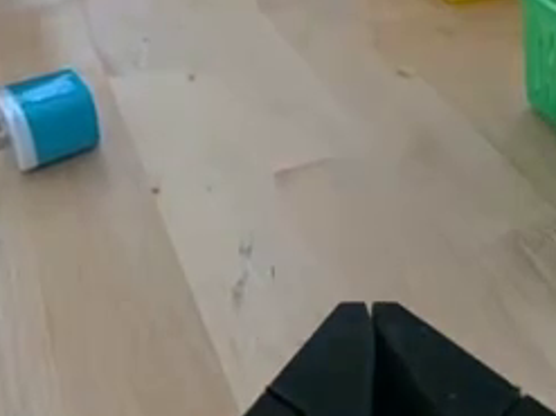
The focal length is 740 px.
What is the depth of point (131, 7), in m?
0.409
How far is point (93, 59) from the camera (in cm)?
36.5
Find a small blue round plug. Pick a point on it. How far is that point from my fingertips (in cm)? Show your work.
Where the fingertips would meet: at (367, 334), depth ≈ 10.9 cm
Small blue round plug: at (34, 120), depth ≈ 28.2 cm
Forward = object depth − fingertip depth = 28.2 − 10.9 = 17.3 cm
Right of the fingertips ≈ -11.1 cm
Down from the fingertips ≈ -5.3 cm
Distance = √(forward² + right² + down²) = √(17.3² + (-11.1)² + (-5.3)²) = 21.2 cm
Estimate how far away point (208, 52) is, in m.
0.371
